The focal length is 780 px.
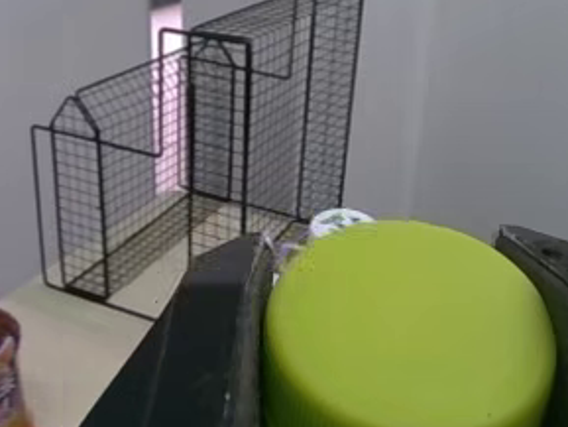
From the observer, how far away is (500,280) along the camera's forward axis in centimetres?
8.3

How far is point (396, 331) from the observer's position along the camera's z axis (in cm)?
7.8

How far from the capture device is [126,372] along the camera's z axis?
69 millimetres

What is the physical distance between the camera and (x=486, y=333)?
77 mm

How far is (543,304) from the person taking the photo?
0.081 metres

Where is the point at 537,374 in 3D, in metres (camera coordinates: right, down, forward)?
(0.024, 0.015, 0.074)

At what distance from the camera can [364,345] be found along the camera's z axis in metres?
0.077

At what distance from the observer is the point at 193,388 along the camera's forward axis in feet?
0.212

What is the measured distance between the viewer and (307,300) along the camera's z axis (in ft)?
0.267

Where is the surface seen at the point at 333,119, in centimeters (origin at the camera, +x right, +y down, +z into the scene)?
(6.1, -11.5, 95.2)

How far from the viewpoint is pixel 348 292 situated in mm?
82
